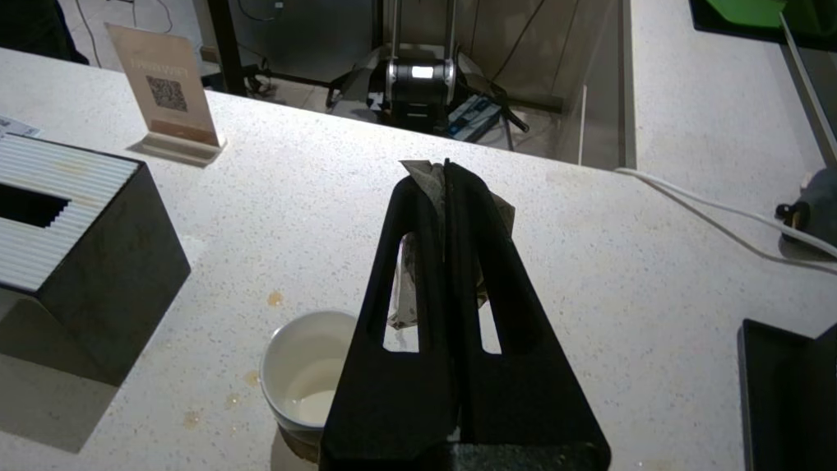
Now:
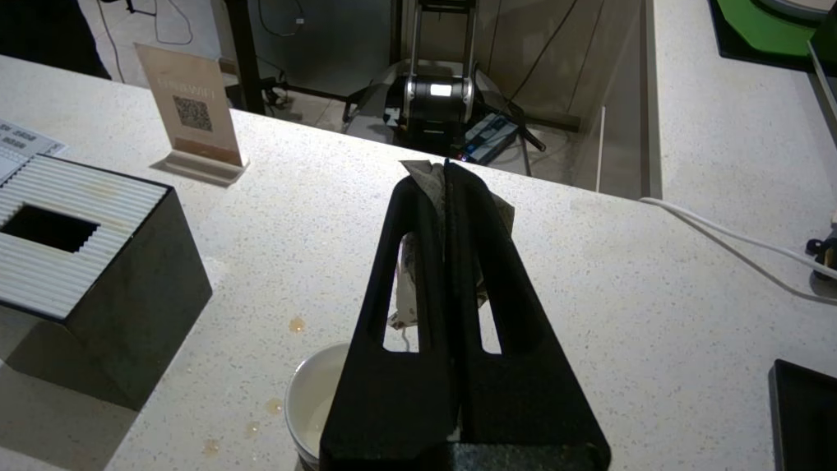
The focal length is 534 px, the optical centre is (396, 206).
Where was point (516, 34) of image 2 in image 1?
[498, 16]
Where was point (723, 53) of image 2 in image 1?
[697, 27]
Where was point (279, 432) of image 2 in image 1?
[258, 403]
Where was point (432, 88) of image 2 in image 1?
[413, 70]
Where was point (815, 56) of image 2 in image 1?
[786, 27]
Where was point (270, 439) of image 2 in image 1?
[249, 409]
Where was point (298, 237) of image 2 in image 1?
[275, 214]
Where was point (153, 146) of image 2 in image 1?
[129, 129]
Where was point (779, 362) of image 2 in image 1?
[746, 322]
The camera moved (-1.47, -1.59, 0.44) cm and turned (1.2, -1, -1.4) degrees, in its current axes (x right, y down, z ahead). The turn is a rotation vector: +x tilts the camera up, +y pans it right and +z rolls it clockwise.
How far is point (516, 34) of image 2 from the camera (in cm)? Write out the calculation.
In image 1: (498, 16)
Lens distortion: small
Corrected for the turn = (498, 16) rotated by (-1.2, 1, 1.4) degrees = (511, 31)
Parallax in x = 511 - 516 = -5 px, too small to triangulate
Estimated depth: about 169.5 cm
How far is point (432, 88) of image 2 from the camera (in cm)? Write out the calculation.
In image 1: (413, 70)
Lens distortion: small
Corrected for the turn = (413, 70) rotated by (-1.2, 1, 1.4) degrees = (425, 82)
Parallax in x = 425 - 432 = -7 px, too small to triangulate
Estimated depth: about 145.5 cm
